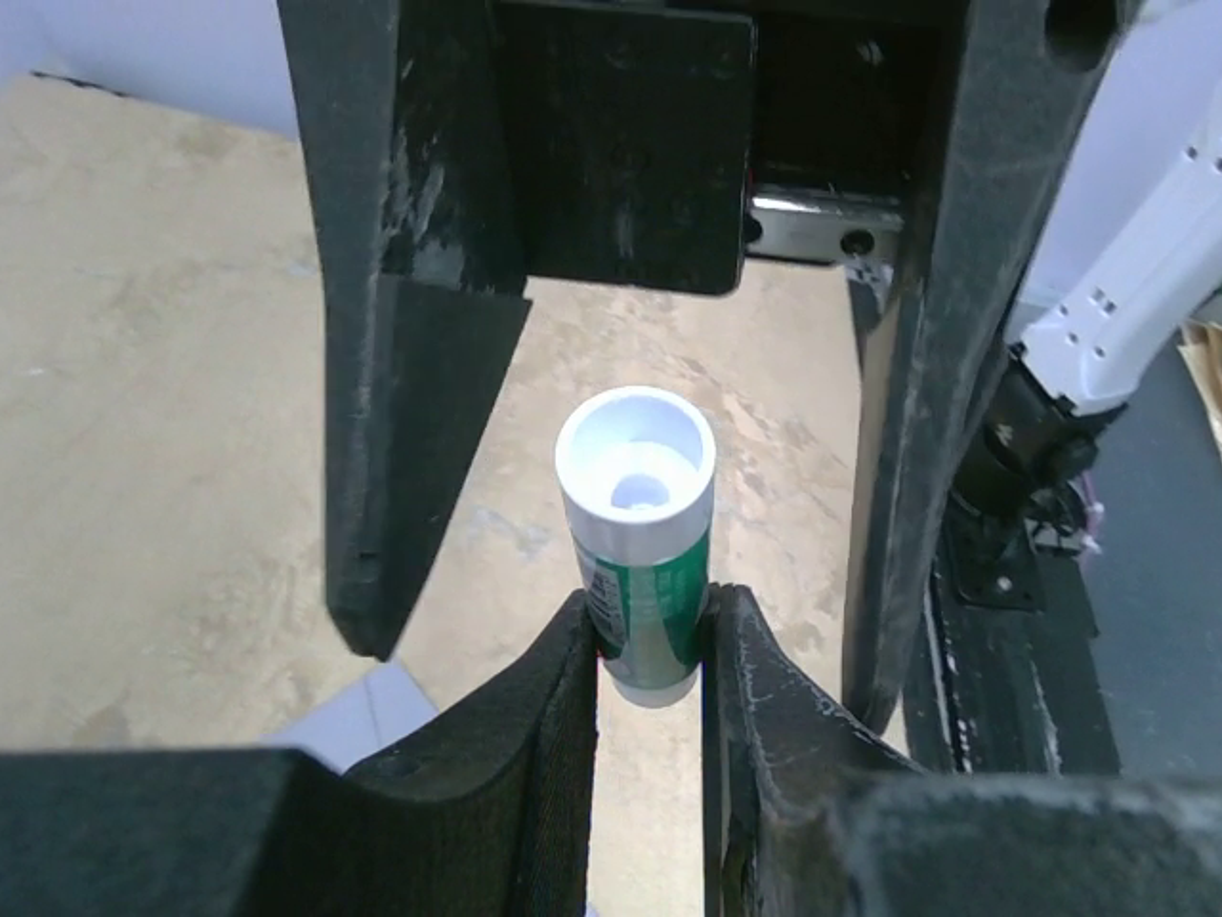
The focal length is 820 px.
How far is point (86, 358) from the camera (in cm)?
51.1
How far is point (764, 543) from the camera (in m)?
0.570
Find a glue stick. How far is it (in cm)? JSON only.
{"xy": [634, 453], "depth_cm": 10.4}
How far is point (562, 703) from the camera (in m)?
0.091
